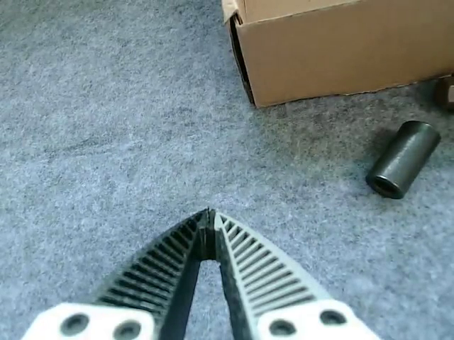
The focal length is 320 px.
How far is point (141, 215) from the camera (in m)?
0.18
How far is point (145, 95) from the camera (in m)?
0.20
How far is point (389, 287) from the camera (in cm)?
14.5
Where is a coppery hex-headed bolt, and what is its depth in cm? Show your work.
Pixel: (443, 92)
Opposite edges: (444, 78), (444, 108)
Size in pixels = 108 - 78 = 30 px
True size ≈ 1.5 cm
Distance from the camera = focal length × true size / size in pixels = 320 × 1.5 / 30 = 16.0 cm
